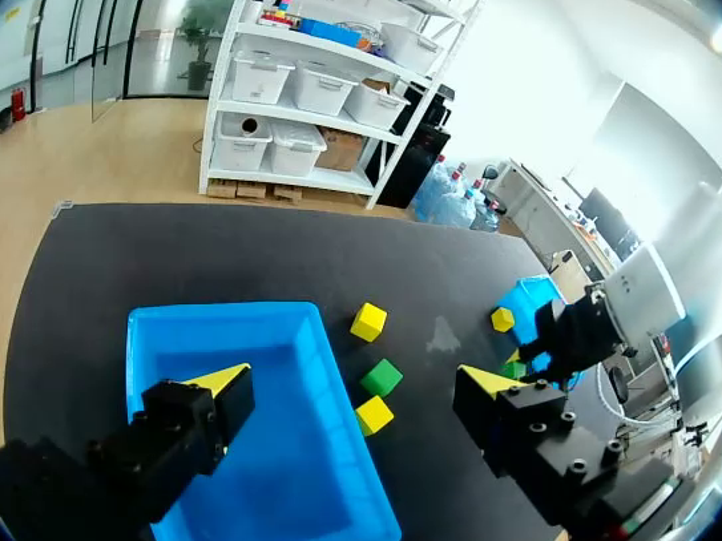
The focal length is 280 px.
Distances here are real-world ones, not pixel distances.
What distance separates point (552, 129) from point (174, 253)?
3.53m

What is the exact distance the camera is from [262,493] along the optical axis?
0.18 metres

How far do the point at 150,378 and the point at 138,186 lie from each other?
157.4 centimetres

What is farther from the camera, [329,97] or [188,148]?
[188,148]

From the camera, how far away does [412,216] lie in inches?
79.97

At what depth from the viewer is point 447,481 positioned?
24.4cm

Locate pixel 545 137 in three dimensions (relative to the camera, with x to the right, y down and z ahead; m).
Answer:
(2.108, -1.494, 2.401)

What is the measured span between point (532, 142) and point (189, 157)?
3247 mm

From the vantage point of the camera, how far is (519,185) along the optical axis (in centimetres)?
281.4

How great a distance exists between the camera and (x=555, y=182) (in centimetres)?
282.8

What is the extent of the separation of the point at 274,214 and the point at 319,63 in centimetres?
152.7

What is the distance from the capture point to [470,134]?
2.23 meters

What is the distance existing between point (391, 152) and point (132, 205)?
1629 millimetres

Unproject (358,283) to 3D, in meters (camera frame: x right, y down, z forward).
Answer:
(-0.004, 0.019, 0.394)

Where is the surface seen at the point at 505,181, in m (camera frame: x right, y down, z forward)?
(1.681, -1.022, 2.814)

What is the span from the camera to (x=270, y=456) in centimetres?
20.5

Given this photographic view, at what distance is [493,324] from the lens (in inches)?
18.01

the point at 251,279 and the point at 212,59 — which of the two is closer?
the point at 251,279

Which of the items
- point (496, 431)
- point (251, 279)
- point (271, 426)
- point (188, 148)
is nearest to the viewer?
point (496, 431)

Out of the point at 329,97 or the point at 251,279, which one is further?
the point at 329,97

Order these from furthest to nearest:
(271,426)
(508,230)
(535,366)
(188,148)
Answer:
(508,230), (188,148), (535,366), (271,426)

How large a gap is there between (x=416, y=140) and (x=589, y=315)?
1657mm

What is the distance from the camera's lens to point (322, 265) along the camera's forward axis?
0.39 metres
